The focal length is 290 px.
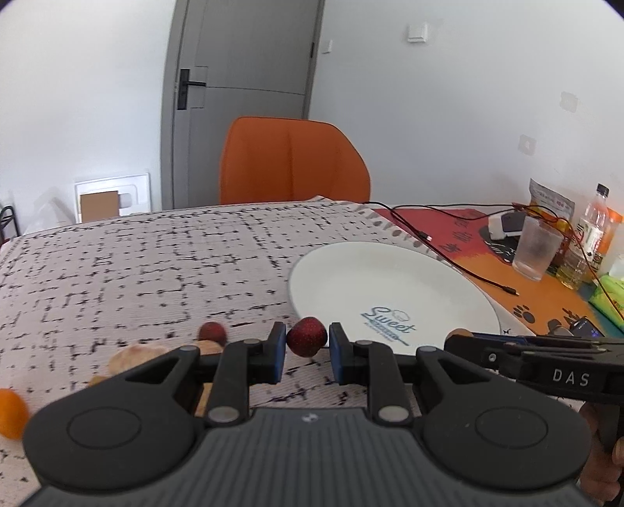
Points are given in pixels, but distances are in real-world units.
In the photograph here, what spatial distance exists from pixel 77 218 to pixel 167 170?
2.001 ft

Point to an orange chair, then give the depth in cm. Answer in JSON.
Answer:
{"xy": [292, 160], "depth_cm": 81.5}

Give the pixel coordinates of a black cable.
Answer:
(460, 267)

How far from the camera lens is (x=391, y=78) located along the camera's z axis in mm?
1028

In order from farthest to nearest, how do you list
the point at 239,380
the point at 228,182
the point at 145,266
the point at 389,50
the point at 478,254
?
the point at 389,50 > the point at 228,182 > the point at 478,254 > the point at 145,266 > the point at 239,380

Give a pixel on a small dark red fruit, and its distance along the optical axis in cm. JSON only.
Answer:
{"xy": [307, 336], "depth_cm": 13.3}

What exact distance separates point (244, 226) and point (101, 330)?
10.13 inches

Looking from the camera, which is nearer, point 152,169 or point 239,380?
point 239,380

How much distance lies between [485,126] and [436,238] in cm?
54.5

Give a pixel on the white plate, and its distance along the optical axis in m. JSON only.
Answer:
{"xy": [390, 273], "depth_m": 0.326}

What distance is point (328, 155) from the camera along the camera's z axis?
84.6 centimetres

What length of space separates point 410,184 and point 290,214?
0.763 m

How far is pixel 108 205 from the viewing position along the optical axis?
4.244 ft

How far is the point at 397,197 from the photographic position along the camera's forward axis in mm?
1149

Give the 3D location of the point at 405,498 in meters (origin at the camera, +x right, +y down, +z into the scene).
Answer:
(0.016, 0.040, 0.035)

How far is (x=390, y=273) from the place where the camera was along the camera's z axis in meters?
0.326

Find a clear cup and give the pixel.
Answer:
(536, 247)

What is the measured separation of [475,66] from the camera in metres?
0.684

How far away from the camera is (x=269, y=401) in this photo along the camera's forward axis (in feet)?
0.602

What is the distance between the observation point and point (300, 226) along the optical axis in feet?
1.449

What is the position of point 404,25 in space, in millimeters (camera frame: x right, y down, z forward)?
(398, -991, 875)

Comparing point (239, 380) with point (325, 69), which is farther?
point (325, 69)
